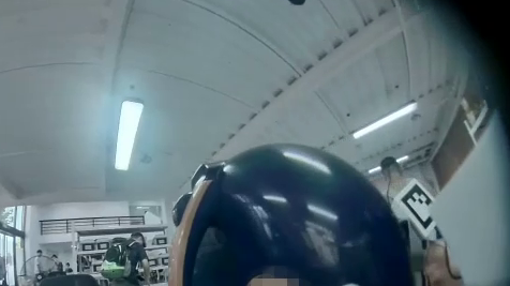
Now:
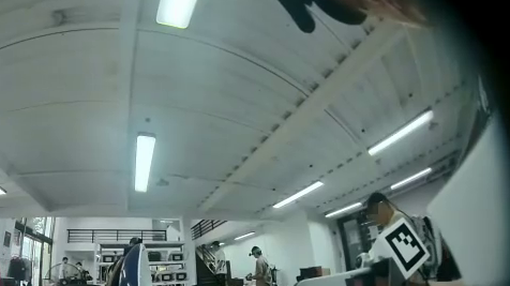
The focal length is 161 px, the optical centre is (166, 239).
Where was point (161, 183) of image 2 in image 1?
[144, 160]
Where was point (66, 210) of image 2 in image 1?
[38, 197]
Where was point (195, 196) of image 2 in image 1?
[178, 177]
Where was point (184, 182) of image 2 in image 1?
[168, 161]
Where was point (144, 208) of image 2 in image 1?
[123, 190]
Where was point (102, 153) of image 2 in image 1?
[78, 127]
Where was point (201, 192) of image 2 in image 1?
[185, 172]
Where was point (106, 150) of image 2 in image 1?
[84, 123]
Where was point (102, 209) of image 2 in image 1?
[77, 193]
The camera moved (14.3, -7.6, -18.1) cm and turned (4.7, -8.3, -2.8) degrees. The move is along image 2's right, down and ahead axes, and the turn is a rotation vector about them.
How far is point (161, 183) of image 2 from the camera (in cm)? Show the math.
In image 1: (144, 160)
Lens distortion: small
With the camera's turn undone = (144, 160) rotated by (-4.7, 8.3, 2.8) degrees = (171, 176)
Parallax in x = 171 − 161 = 10 px
Pixels from centre = 171 − 166 = 5 px
Depth = (focal length × move right − pixels from centre × move ahead) / parallax = (161 × 14.3 − 5 × (-18.1)) / 10 = (2302.3 − (-90.5)) / 10 = 2392.8 / 10 = 239.3 cm
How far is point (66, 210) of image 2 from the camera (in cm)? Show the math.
In image 1: (38, 197)
Lens distortion: too large to triangulate
Estimated depth ≈ 337.1 cm
